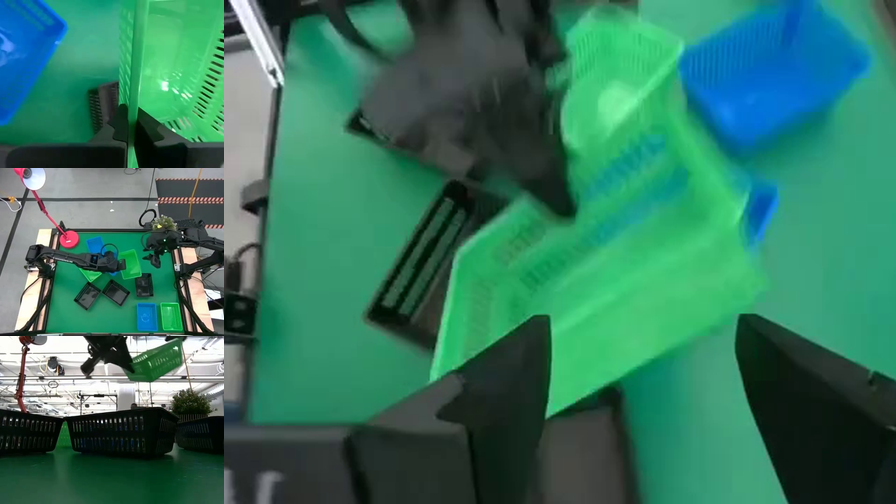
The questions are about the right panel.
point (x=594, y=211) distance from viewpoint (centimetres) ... 28
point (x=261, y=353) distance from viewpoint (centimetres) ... 48
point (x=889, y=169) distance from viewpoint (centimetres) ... 41
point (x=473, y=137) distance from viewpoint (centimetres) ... 22
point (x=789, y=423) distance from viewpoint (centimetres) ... 8
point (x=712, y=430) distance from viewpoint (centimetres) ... 37
